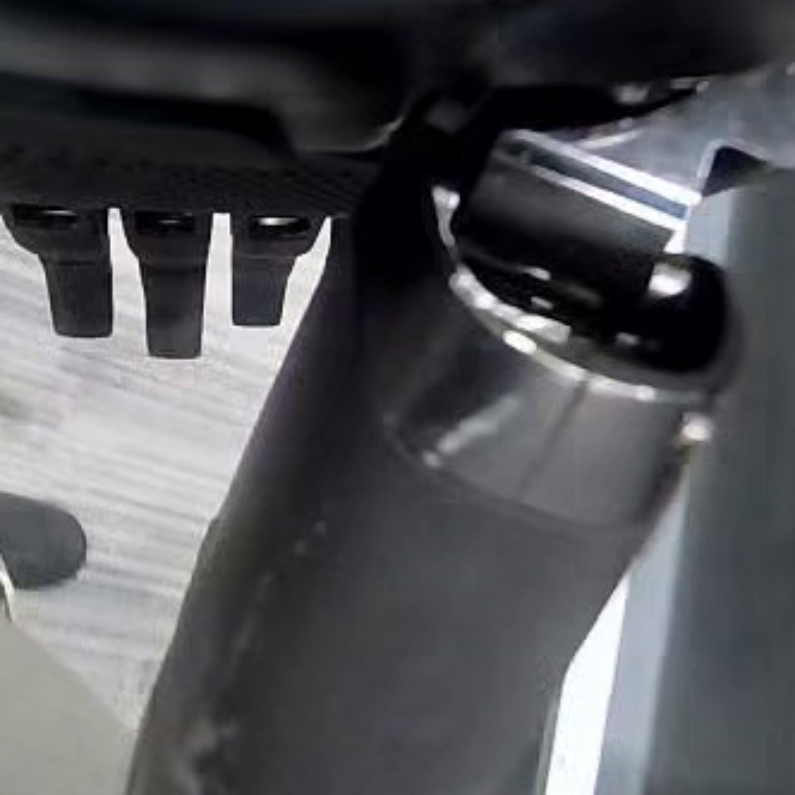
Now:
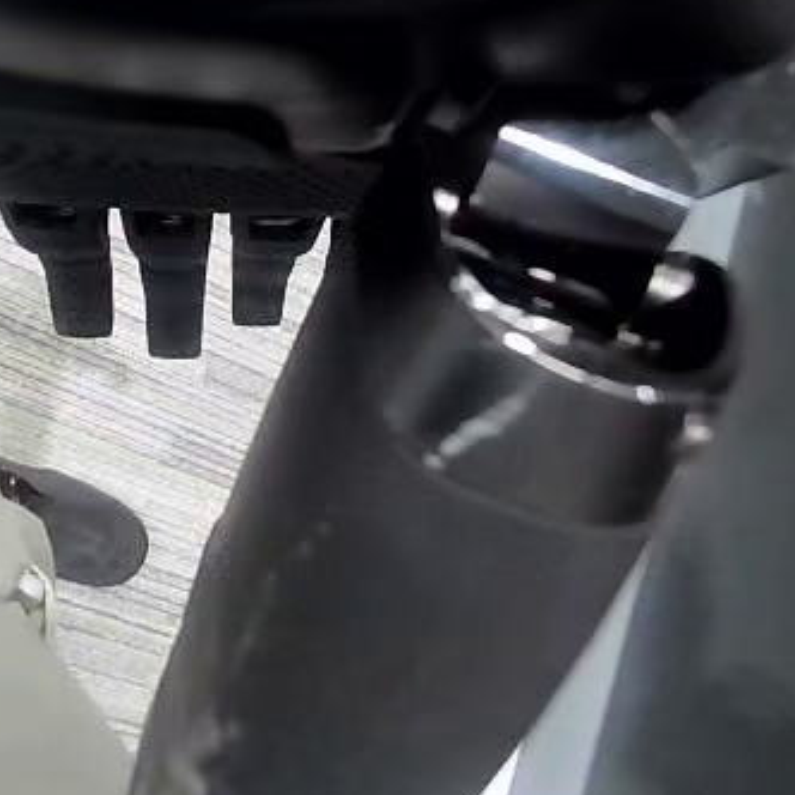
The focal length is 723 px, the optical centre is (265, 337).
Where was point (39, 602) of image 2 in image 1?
hidden
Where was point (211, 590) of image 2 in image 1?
on the gripper
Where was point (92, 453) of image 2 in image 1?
hidden
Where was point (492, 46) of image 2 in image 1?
on the gripper
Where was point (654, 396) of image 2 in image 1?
on the gripper
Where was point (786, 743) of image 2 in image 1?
out of view
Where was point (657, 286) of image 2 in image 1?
on the gripper
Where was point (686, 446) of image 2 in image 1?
on the gripper
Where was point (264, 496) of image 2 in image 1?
on the gripper
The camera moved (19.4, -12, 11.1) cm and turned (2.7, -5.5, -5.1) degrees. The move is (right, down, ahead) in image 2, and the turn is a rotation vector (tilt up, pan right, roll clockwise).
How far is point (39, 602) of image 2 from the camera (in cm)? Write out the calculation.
Same point in image 1: hidden, so can't triangulate
Depth by eye ≈ 27.0 cm
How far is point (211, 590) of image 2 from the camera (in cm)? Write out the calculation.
Same point in image 1: it moves with the camera, so can't triangulate
Depth by eye ≈ 8.2 cm
